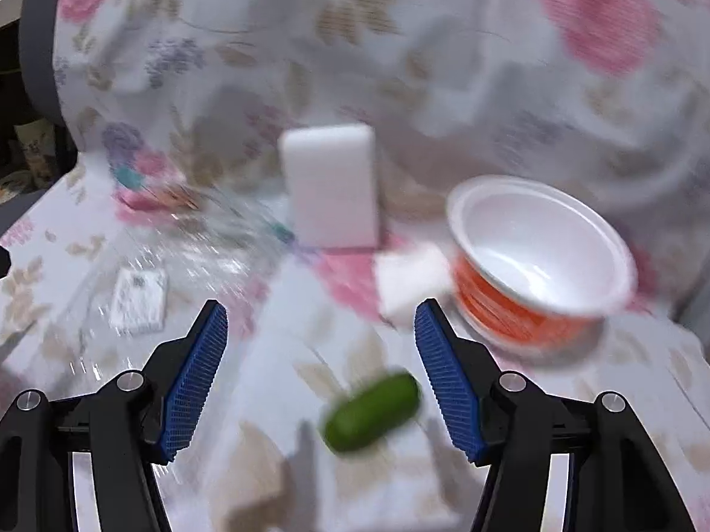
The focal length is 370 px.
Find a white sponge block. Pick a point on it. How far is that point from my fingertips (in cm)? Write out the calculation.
Where the fingertips would meet: pixel (321, 317), depth ≈ 12.9 cm
White sponge block: pixel (327, 164), depth ≈ 28.0 cm
Forward = object depth - fingertip depth = 28.0 - 12.9 = 15.1 cm
Right of the fingertips ≈ 0.5 cm
Down from the fingertips ≈ -7.5 cm
Straight-line distance = sqrt(forward^2 + right^2 + down^2) = sqrt(15.1^2 + 0.5^2 + (-7.5)^2) = 16.9 cm
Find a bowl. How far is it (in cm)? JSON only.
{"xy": [542, 270], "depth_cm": 26.9}
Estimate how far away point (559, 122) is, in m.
0.24
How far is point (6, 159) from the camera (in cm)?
117.0
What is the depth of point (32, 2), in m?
0.32
